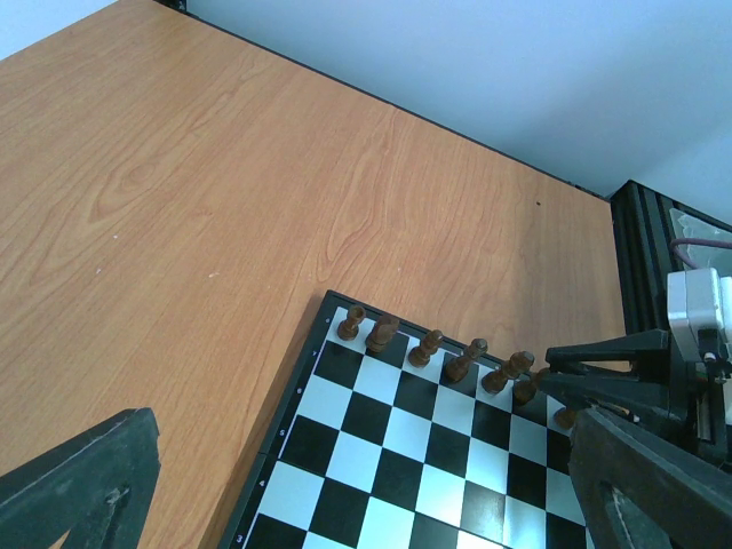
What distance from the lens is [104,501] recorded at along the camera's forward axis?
7.9 centimetres

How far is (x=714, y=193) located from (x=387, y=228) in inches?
20.62

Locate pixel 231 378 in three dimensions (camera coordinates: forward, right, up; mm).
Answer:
(325, -95, -74)

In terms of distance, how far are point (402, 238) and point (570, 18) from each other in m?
0.356

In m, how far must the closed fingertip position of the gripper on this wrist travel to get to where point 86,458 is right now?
0.051

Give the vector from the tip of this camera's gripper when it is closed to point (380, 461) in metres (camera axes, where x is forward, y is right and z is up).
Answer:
(0.208, 0.012, -0.091)

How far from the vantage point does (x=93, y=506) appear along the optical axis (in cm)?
7.4

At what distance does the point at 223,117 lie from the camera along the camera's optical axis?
1.604 feet

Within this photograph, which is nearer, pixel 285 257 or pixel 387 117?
pixel 285 257

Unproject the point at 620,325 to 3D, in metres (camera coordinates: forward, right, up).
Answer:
(0.475, 0.277, -0.052)

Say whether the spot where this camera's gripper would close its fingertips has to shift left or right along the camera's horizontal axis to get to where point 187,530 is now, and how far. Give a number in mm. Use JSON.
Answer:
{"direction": "left", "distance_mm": 105}

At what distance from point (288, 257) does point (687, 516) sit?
36.2 centimetres

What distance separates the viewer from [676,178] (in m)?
0.640

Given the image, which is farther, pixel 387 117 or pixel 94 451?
pixel 387 117

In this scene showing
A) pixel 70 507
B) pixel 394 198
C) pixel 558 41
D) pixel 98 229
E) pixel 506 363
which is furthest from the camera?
pixel 558 41

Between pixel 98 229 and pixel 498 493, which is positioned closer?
pixel 498 493

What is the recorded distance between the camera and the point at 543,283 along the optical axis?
1.572 feet

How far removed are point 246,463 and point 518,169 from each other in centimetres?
49.2

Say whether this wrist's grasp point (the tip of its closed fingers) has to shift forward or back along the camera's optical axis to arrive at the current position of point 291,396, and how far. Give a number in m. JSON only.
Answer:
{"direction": "forward", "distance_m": 0.218}

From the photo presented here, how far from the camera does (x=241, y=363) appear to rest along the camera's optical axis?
334mm

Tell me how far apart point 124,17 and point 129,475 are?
632 mm

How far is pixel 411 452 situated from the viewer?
0.313m

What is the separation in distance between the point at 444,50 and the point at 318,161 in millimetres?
265

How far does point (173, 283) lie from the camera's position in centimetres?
35.6

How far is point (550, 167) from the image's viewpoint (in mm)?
680

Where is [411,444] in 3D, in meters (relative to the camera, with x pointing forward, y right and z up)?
(0.316, 0.035, -0.119)

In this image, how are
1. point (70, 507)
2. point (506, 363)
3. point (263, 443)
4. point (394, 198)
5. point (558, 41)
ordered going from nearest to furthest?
1. point (70, 507)
2. point (263, 443)
3. point (506, 363)
4. point (394, 198)
5. point (558, 41)
